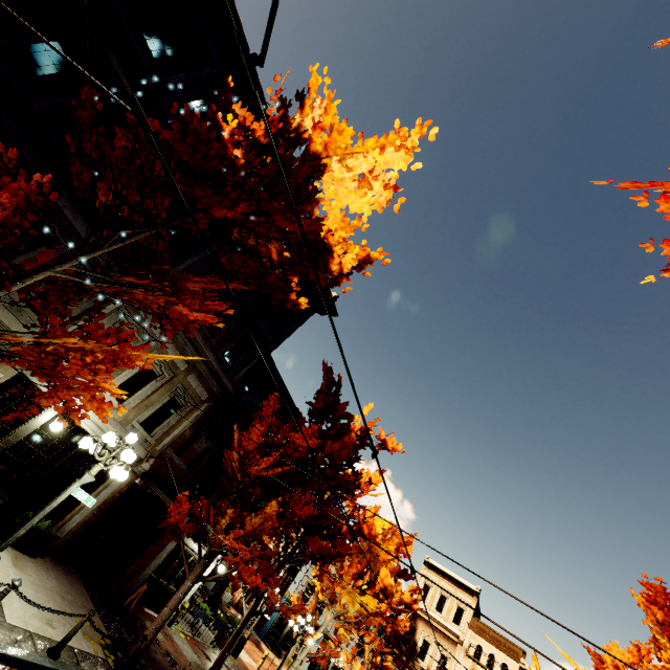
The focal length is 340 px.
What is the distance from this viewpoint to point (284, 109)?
6770 millimetres

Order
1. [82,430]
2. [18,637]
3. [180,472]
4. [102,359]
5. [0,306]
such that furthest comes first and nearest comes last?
[180,472] → [82,430] → [0,306] → [18,637] → [102,359]

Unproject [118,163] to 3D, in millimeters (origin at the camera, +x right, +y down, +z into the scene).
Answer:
(-4999, -3958, 7746)

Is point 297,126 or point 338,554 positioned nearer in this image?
point 297,126

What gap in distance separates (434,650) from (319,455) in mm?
29469

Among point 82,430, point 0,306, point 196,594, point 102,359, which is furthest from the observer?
point 196,594

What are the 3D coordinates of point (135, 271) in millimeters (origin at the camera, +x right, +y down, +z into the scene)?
(-4795, -1523, 8055)

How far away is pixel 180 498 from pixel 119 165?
958cm

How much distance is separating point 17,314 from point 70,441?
395cm

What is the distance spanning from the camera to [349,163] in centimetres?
645

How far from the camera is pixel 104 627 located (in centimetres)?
948

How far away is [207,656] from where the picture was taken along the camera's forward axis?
48.6ft

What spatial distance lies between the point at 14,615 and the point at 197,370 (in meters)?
7.43

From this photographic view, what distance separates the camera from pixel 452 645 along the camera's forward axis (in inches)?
1128

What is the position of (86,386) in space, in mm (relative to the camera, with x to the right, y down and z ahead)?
(-3989, 831, 5375)

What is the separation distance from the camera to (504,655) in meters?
27.3

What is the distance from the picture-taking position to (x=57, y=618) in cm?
803

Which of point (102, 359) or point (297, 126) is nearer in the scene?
point (102, 359)

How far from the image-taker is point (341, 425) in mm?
11898

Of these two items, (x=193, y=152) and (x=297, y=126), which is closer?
(x=193, y=152)

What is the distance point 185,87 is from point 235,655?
85.9ft

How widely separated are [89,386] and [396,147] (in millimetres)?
6659

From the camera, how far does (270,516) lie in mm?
10438
